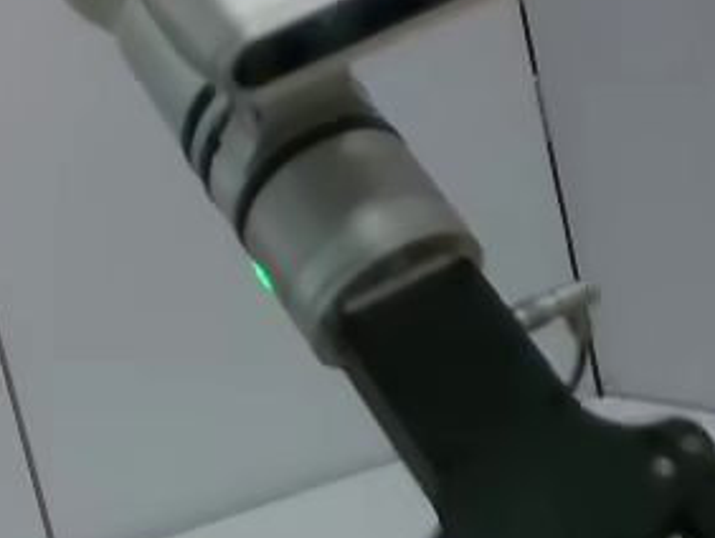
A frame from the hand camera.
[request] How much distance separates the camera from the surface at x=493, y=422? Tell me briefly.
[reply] Its depth is about 42.6cm.
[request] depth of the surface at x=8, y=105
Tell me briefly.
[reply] It's 92.2cm away.
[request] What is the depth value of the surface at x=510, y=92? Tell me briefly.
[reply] Approximately 105.9cm.
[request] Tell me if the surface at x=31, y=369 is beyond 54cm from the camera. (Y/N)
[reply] Y
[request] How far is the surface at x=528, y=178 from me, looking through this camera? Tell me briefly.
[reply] Approximately 106.9cm.
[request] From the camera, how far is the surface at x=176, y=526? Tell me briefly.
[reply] 98.0cm.
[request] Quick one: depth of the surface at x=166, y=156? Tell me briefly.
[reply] It's about 96.3cm away.
